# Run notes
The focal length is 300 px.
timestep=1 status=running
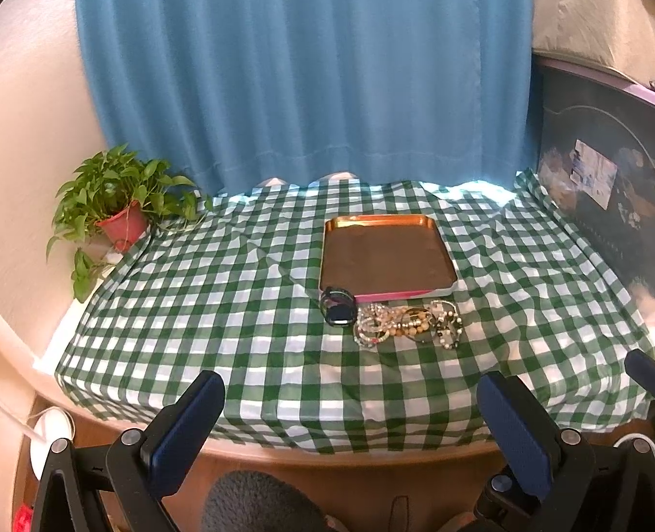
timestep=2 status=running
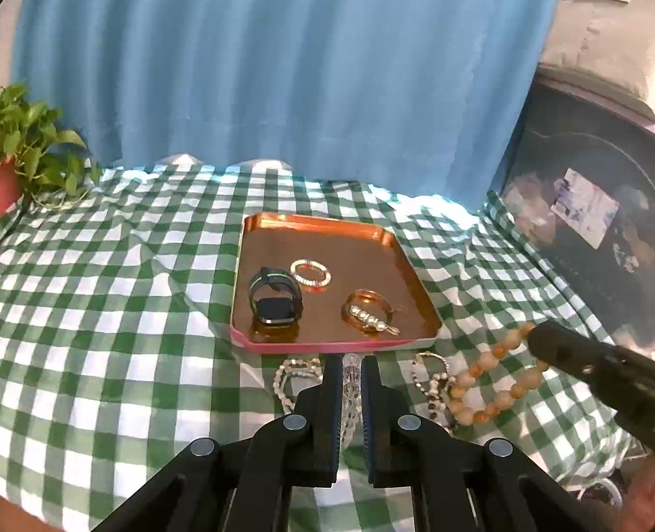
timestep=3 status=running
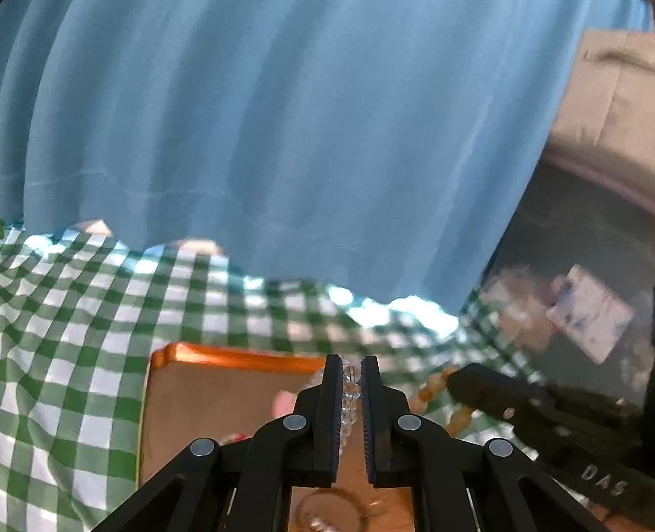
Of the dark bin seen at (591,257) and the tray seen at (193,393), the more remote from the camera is the dark bin.
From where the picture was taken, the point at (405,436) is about 69 millimeters away.
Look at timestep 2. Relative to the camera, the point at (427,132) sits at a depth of 558 millimeters.
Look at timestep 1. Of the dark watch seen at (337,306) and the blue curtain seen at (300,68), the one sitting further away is the blue curtain.
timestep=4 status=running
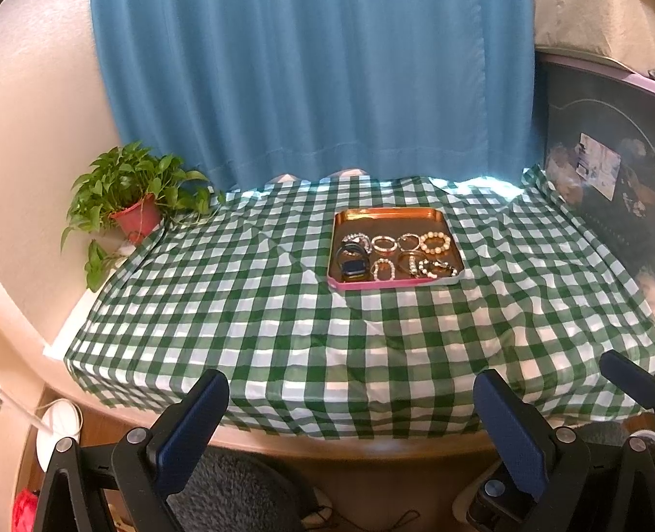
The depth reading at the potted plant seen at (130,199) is 689 millimeters.
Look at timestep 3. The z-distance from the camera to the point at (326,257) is 473 millimeters.
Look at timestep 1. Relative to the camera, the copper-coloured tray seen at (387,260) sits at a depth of 594 millimeters.
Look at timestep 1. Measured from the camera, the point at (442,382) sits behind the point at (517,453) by 308 millimeters.
